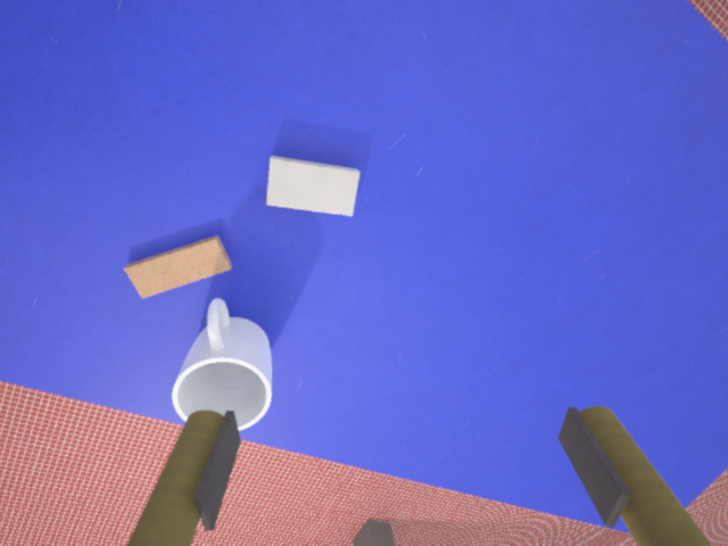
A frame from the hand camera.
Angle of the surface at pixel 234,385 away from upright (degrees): 6
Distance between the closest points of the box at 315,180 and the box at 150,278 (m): 0.059
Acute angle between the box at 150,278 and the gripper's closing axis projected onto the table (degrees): 15
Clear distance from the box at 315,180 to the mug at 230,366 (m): 0.099
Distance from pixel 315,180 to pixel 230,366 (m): 0.230
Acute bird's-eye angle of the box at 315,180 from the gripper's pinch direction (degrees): 11
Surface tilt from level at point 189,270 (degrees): 0
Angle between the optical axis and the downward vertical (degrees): 26
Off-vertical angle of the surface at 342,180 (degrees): 90
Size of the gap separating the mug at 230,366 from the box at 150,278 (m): 0.024
